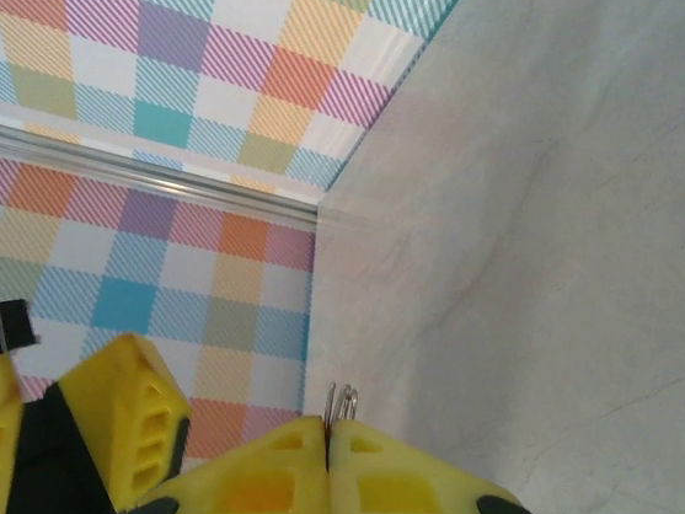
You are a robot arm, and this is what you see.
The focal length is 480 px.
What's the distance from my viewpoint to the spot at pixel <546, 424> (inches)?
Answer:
11.6 inches
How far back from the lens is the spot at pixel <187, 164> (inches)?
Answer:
33.5 inches
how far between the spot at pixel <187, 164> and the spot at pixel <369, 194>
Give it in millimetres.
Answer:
377 millimetres
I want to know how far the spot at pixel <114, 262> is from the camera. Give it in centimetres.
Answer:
78.1 centimetres
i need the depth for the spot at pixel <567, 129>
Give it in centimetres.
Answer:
33.4 centimetres
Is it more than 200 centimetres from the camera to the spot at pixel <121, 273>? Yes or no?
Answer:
no
